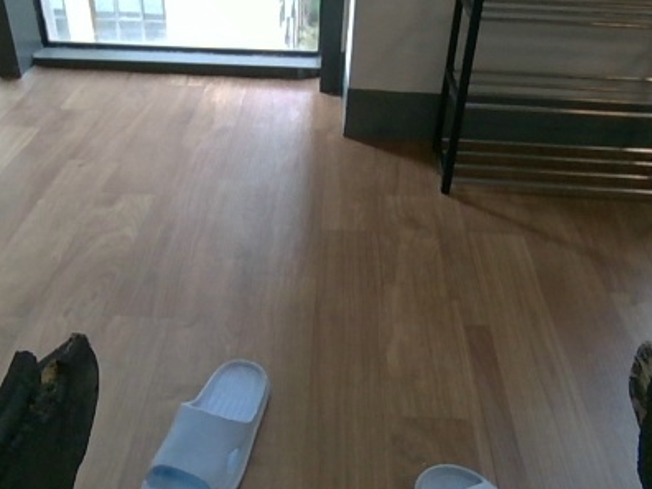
i need the depth for pixel (125, 407)
Reply in plain English. Somewhere near 0.80 meters.
Is pixel (91, 73) more in the foreground than pixel (379, 158)? no
Check: pixel (450, 96) nearer than 3 meters to camera? yes
i need the depth for pixel (251, 435)
Reply in plain English. 0.75 meters.
Estimate depth: pixel (65, 134). Reply in plain English. Maybe 1.42 meters.
How far does pixel (58, 81) lie from the point of view of this shot? Reply in plain English. It's roughly 1.68 meters from the lens.
Now find how far pixel (379, 158) is from pixel (450, 96). Reply in plain English. roughly 0.19 meters
